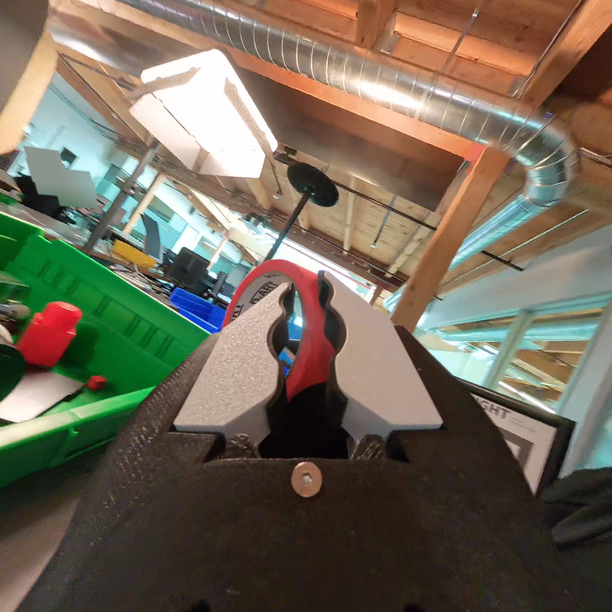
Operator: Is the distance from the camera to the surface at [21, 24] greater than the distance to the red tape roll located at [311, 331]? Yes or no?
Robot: Yes
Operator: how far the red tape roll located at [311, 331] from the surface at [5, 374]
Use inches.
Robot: 7.4 in
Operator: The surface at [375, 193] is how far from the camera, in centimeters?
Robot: 395.2 cm
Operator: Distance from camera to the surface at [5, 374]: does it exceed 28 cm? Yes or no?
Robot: No
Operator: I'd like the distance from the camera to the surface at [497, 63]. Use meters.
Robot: 1.882 m
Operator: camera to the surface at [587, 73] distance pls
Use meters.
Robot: 1.696 m
